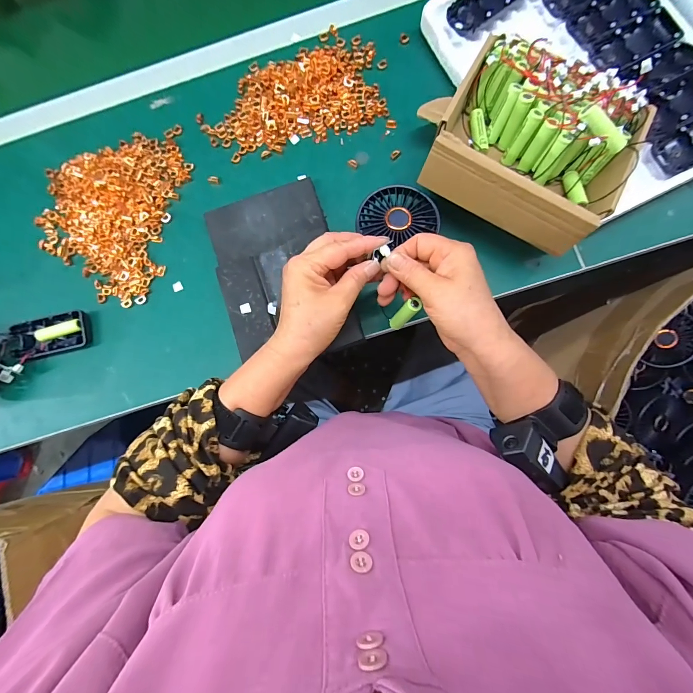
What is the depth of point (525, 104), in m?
0.287
